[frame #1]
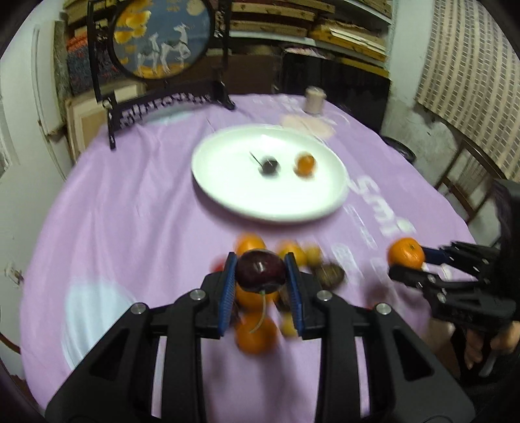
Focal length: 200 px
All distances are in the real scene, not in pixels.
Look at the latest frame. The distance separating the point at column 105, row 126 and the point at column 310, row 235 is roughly 72 cm.
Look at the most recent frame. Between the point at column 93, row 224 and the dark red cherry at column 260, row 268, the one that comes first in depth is the dark red cherry at column 260, row 268.
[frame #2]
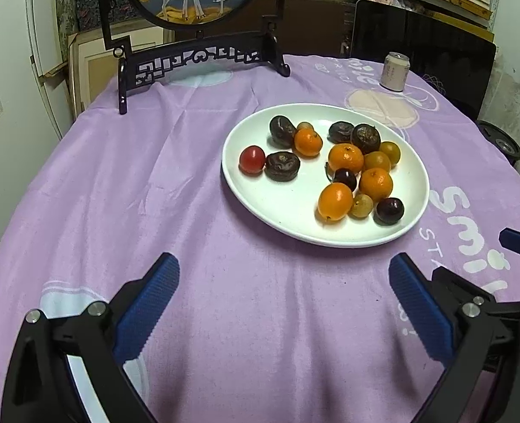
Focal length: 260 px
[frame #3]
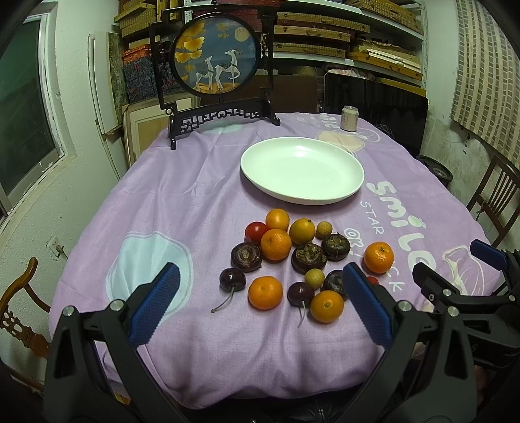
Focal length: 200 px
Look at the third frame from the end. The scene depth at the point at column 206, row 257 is 22 cm.
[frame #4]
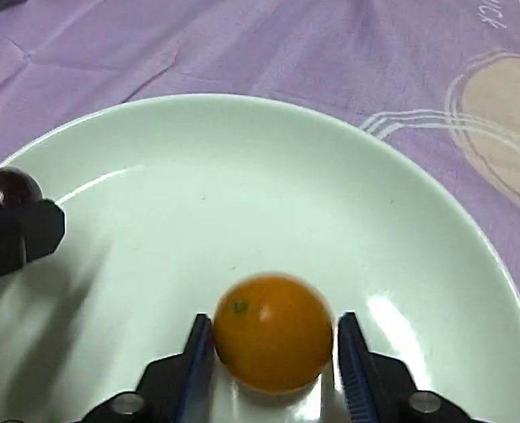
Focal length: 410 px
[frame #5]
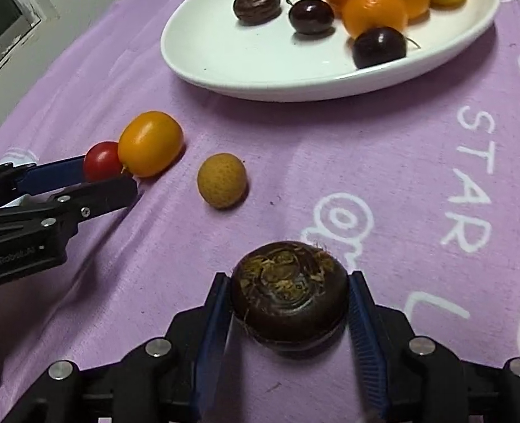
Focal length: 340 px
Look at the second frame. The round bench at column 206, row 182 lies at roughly 29 cm from the camera.
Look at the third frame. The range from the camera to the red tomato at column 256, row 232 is 27 cm.
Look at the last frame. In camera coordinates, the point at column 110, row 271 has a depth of 17 cm.
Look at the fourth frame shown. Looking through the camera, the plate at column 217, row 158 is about 18 cm away.
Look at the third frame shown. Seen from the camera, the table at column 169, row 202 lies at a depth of 35 cm.
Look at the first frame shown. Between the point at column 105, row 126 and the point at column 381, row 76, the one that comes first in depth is the point at column 105, row 126.
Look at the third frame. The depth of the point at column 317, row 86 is 117 cm.
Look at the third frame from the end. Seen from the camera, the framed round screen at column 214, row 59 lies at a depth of 50 cm.
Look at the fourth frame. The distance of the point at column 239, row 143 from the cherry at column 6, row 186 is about 10 cm.
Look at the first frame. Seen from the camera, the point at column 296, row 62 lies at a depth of 101 cm.
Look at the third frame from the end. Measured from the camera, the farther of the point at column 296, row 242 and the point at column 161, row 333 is the point at column 296, row 242.
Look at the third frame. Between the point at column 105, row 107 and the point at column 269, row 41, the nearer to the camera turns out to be the point at column 269, row 41.
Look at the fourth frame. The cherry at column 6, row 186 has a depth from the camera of 12 cm.
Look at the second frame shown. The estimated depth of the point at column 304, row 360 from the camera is 18 cm.
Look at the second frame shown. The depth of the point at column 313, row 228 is 26 cm.
